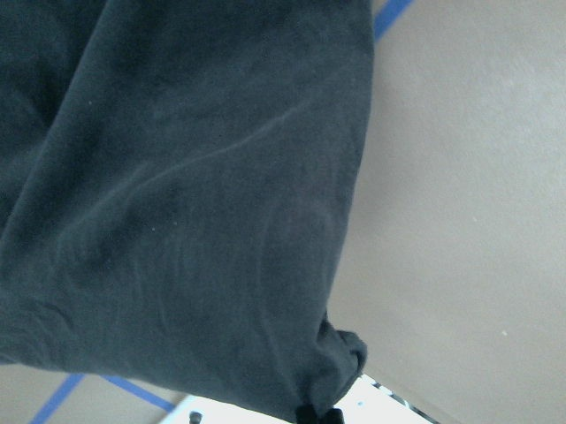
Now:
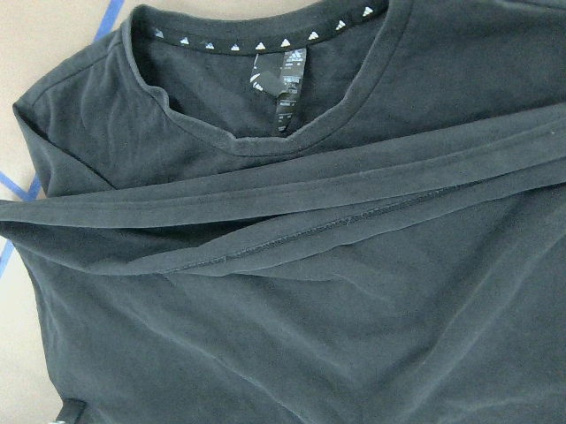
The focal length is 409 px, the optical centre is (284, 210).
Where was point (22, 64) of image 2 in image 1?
out of view
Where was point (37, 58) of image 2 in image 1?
out of view
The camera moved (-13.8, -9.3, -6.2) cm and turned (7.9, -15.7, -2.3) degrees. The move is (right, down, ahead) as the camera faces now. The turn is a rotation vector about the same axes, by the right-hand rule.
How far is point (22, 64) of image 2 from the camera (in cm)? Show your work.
In image 1: out of view, so can't triangulate
Depth by eye ≈ 34.1 cm
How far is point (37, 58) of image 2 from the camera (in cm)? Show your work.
In image 1: out of view, so can't triangulate
Depth by eye ≈ 33.5 cm
